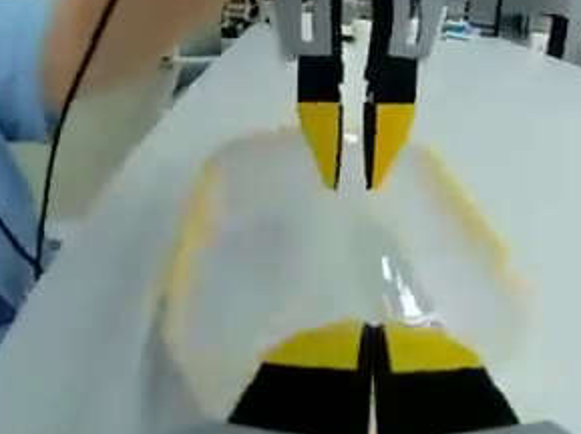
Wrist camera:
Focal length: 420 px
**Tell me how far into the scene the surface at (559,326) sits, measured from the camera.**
0.224 m.

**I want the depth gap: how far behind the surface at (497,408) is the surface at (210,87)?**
0.542 m.

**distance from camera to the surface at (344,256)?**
0.297 m.

